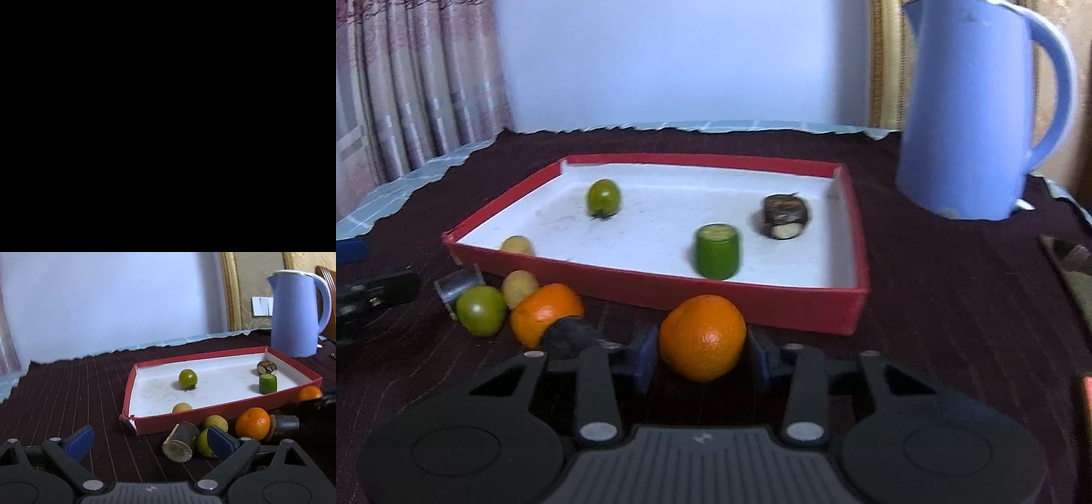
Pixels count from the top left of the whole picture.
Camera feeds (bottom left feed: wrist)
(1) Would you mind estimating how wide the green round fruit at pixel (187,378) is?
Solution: ~3.4 cm
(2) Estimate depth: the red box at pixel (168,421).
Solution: ~23.3 cm
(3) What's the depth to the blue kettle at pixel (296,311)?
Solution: ~36.7 cm
